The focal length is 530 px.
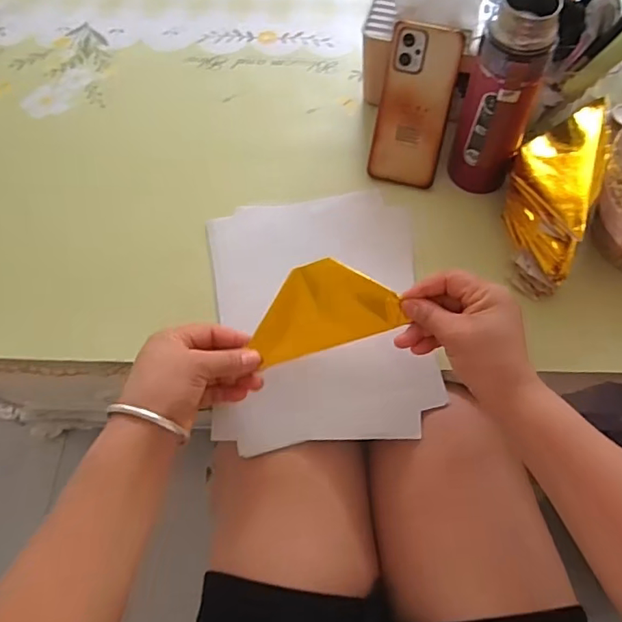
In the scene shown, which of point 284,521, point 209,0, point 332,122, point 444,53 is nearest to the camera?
point 284,521

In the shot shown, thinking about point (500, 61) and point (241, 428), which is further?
point (241, 428)

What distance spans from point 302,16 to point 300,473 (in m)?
0.592

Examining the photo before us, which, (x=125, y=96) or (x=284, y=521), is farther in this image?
(x=125, y=96)

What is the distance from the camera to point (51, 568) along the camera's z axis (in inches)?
14.18

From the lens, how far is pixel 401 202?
1.866ft

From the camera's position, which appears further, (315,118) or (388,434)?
(315,118)

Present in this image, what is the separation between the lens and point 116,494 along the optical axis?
1.281ft

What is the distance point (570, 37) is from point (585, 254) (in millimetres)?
232

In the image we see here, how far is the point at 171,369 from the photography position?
1.378ft

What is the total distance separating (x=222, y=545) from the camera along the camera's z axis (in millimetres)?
486

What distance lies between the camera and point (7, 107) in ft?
2.173

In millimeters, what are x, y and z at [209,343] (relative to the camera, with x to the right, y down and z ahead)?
(-85, 26, 467)

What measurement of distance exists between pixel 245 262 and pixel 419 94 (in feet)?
0.835

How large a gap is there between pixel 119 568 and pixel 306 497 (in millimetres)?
149

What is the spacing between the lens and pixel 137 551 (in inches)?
15.88

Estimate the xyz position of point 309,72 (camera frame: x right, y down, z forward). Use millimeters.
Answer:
(0, -308, 655)

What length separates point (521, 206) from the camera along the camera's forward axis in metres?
0.501

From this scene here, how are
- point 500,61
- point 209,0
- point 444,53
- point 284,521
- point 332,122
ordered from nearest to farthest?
point 500,61, point 284,521, point 444,53, point 332,122, point 209,0

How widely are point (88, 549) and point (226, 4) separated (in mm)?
683

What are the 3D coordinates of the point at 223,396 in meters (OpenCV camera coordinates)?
(-0.075, 0.074, 0.486)

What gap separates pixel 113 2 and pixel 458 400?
0.709 m

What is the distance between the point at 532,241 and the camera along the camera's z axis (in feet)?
1.604
